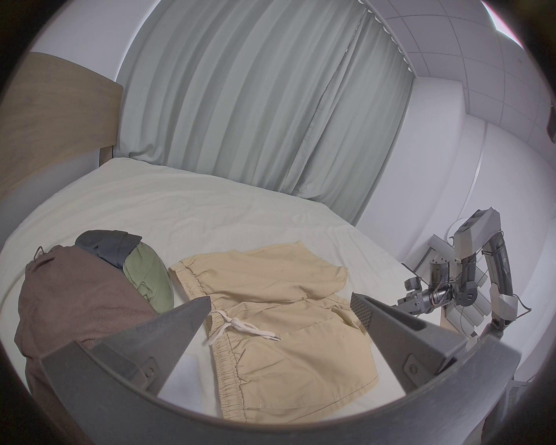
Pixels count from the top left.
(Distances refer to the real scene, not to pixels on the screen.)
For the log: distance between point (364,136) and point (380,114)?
15.5 inches
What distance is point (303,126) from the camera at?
45.1 inches
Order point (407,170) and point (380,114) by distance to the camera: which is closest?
Point (380,114)
